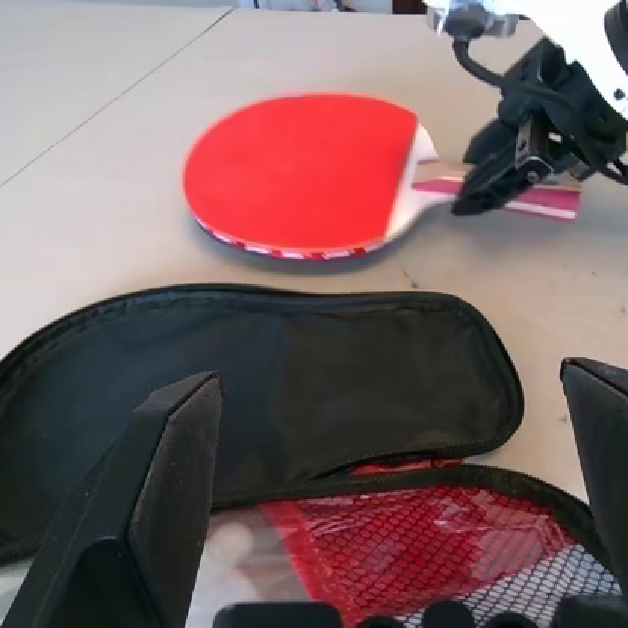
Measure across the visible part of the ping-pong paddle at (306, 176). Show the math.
Actual span ≈ 19.1 cm
Edge pixels: (183, 176), (462, 176)
Span in pixels = 462 − 183 = 279 px
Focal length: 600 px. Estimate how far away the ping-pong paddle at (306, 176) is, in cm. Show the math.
Depth = focal length × actual span / span in pixels = 600 × 19.1 / 279 = 41.1 cm
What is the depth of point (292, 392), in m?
0.289
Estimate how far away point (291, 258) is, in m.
0.361
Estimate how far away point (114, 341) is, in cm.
31.7
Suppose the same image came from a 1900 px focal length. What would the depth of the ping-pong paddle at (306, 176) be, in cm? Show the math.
Depth = focal length × actual span / span in pixels = 1900 × 19.1 / 279 = 130.1 cm
